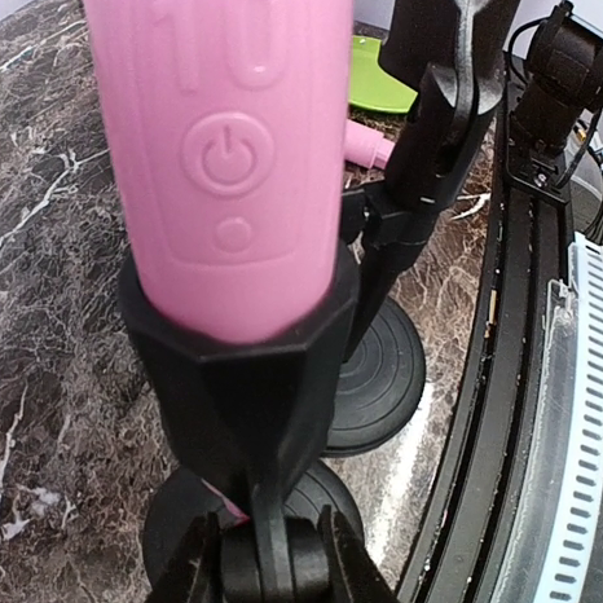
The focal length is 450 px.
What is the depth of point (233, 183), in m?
0.051
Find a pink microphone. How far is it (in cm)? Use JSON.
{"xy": [225, 114], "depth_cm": 4.5}
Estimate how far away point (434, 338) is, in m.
0.270
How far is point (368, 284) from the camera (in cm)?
19.3
